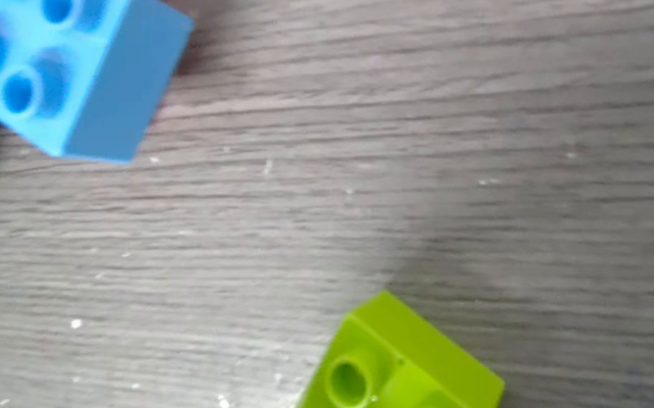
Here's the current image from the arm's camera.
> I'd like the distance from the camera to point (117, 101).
about 11.2 cm
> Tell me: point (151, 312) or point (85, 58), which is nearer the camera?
point (85, 58)
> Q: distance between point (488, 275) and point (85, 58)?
about 8.4 cm
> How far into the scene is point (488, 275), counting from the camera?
about 11.1 cm
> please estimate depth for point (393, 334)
about 10.6 cm
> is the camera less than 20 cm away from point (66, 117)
yes
